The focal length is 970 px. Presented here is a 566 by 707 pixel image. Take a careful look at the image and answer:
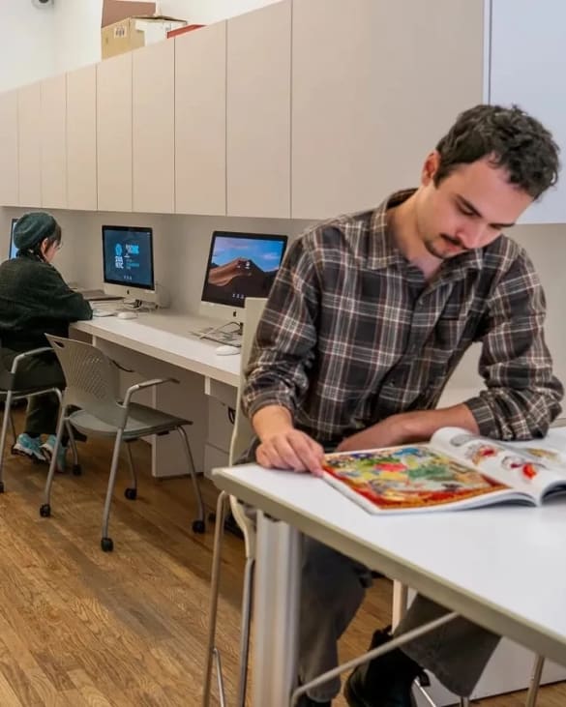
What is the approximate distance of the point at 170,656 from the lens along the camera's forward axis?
2.64 meters

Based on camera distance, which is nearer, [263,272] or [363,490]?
[363,490]

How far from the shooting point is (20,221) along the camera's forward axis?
14.5 feet

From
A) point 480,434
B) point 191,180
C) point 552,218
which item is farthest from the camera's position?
point 191,180

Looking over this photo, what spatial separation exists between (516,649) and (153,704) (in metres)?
0.91

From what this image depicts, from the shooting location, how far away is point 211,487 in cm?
422

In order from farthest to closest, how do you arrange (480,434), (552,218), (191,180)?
(191,180) > (552,218) > (480,434)

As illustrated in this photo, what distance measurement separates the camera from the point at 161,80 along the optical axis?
13.7 ft

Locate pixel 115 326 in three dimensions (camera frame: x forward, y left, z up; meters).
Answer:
(4.22, 0.73, 0.12)

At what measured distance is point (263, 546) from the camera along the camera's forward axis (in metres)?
1.50

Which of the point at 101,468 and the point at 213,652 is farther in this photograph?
the point at 101,468

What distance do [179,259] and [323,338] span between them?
306 centimetres

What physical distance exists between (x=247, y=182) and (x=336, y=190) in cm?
58

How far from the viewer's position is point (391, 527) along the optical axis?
1312 mm

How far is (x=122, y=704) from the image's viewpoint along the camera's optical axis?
2.38 meters

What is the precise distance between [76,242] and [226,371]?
10.5ft

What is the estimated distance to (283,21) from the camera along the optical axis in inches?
131

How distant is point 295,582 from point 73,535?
2304 mm

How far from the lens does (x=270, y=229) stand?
409 centimetres

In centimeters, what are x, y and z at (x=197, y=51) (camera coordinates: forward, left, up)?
(388, 34, 121)

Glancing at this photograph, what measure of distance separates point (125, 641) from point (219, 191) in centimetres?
181

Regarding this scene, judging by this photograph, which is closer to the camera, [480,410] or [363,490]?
[363,490]

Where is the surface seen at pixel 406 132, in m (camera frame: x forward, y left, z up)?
(2.81, -0.36, 0.64)
